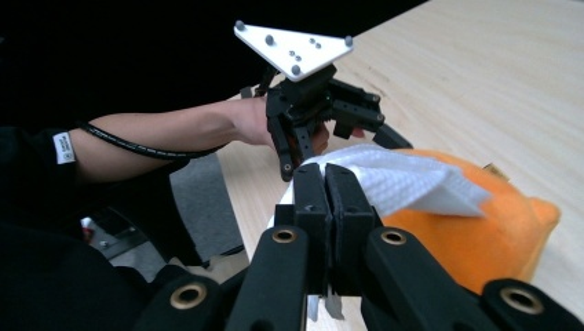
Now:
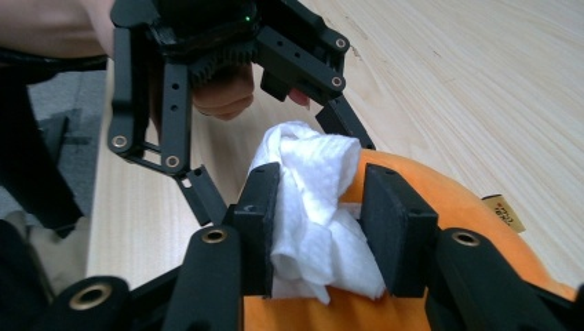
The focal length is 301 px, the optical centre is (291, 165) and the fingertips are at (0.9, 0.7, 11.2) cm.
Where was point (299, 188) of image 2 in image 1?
[365, 186]
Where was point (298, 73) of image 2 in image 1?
[357, 118]
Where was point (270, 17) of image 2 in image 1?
[336, 94]
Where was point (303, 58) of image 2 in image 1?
[359, 110]
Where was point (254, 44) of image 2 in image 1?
[332, 110]
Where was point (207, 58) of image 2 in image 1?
[311, 121]
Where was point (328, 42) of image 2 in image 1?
[368, 99]
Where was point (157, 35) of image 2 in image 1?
[290, 115]
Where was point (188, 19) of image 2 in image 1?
[302, 105]
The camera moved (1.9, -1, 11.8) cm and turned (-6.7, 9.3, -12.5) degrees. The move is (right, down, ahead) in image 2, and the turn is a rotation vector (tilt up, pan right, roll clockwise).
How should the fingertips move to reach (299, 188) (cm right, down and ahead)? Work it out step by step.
In image 1: (365, 186)
Lens distortion: small
Corrected for the turn = (365, 186) rotated by (6.7, -9.3, 12.5) degrees = (313, 161)
Disparity in y = 161 - 188 = -27 px
Pixels from centre = 161 - 165 = -4 px
Depth = (focal length * move down - pixels from centre * move ahead) / disparity = (301 * (-1) - (-4) * 11.8) / (-27) = (-301 - (-47.2)) / (-27) = -253.8 / (-27) = 9.4 cm
Right of the camera = (x - centre x) * depth / focal length = (299 - 291) * 9.4 / 301 = 0.2 cm
Down from the camera = (y - centre y) * depth / focal length = (188 - 165) * 9.4 / 301 = 0.7 cm
Offset = (right, down, depth) - fingertips = (0.2, 0.7, 9.4) - (0.9, 0.7, 11.2) = (-0.7, 0.0, -1.8) cm
Would the fingertips close on that exact spot? yes
